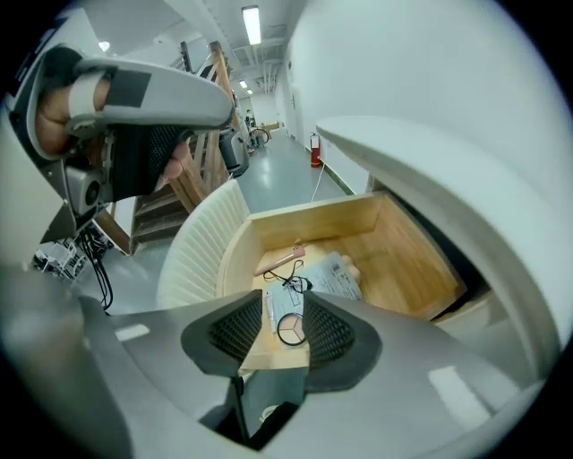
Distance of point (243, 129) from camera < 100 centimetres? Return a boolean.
False
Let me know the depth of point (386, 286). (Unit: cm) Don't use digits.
Twenty centimetres
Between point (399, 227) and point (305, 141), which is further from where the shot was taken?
Point (305, 141)
